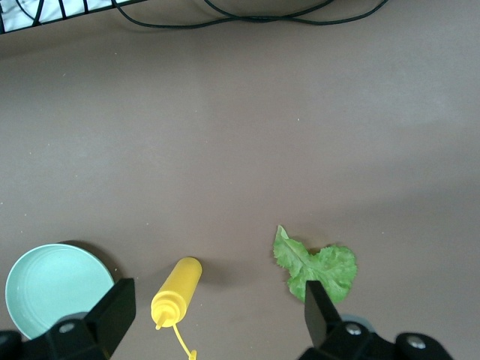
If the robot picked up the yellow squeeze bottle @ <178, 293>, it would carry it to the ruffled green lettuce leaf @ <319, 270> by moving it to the right in the frame.
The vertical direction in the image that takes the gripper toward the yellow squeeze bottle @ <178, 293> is down.
